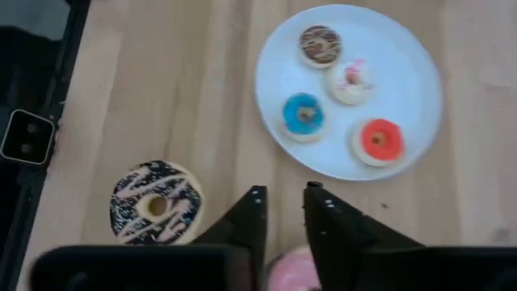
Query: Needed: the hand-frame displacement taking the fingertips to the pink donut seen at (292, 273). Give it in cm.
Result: 1.6 right, 11.8 down, 6.8 forward
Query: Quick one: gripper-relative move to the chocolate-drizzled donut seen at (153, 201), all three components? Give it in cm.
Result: 10.2 left, 6.8 down, 9.8 forward
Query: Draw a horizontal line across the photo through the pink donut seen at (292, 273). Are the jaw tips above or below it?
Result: above
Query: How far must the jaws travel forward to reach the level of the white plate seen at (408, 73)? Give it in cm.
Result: 19.2
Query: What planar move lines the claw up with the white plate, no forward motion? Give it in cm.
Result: 14.8 right, 3.2 up
